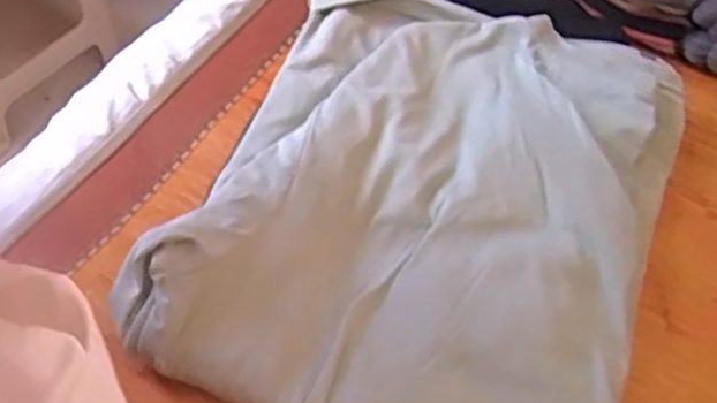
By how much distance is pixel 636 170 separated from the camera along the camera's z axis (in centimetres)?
53.5

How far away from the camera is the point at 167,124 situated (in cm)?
54.7

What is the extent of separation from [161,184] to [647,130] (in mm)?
319

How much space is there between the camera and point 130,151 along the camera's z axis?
0.523 meters

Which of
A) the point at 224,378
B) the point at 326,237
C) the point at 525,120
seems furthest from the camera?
the point at 525,120

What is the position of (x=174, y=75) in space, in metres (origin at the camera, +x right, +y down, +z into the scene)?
(-0.136, -0.093, 0.572)

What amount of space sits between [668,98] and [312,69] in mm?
244

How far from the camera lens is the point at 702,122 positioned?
597 millimetres

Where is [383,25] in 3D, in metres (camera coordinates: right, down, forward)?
(0.017, -0.127, 0.572)

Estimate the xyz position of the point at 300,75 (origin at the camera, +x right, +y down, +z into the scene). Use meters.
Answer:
(-0.041, -0.088, 0.545)

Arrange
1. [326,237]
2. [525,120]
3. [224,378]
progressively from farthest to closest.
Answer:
1. [525,120]
2. [326,237]
3. [224,378]

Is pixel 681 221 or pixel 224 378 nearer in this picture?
pixel 224 378

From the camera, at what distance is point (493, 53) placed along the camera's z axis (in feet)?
1.865

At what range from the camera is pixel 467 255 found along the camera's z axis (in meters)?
0.475

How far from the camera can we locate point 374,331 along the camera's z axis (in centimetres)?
45.4

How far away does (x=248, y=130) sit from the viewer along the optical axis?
0.511 meters

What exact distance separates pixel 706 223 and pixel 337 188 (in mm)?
253

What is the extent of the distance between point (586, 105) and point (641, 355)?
0.544 ft

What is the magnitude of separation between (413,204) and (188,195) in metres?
0.145

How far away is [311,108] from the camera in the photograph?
532 millimetres

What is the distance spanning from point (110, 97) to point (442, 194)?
0.242 metres

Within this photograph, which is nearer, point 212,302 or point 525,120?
point 212,302

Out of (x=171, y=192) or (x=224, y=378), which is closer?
(x=224, y=378)
